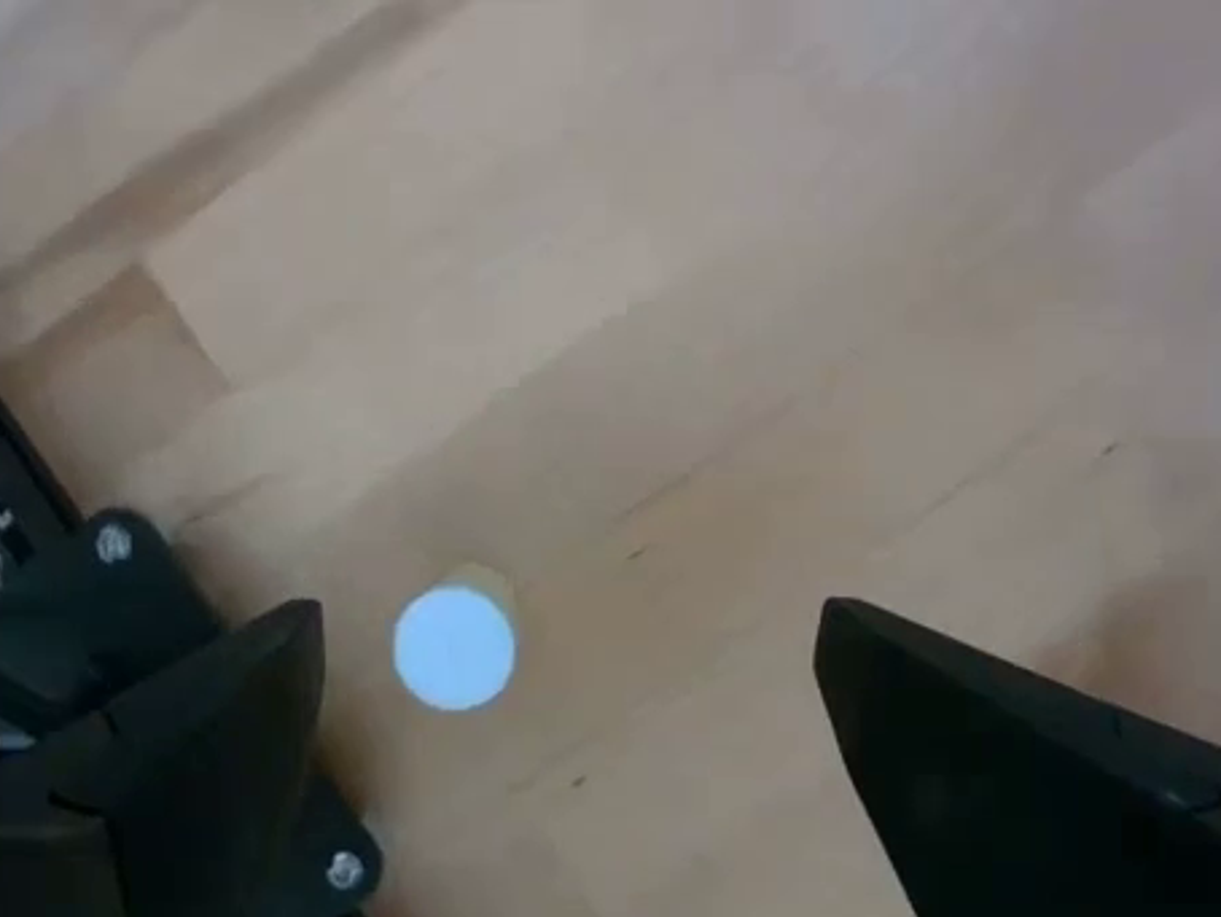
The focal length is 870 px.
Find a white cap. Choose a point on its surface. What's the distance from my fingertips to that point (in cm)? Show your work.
Where the fingertips would meet: at (564, 645), depth ≈ 11.0 cm
White cap: at (455, 635), depth ≈ 18.9 cm
Ahead = object depth − fingertip depth = 18.9 − 11.0 = 7.9 cm
Right of the fingertips ≈ -1.6 cm
Down from the fingertips ≈ 1.2 cm
Straight-line distance = √(ahead² + right² + down²) = √(7.9² + (-1.6)² + 1.2²) = 8.1 cm
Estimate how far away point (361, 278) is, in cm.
24.9
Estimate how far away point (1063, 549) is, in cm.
23.7
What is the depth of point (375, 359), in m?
0.250
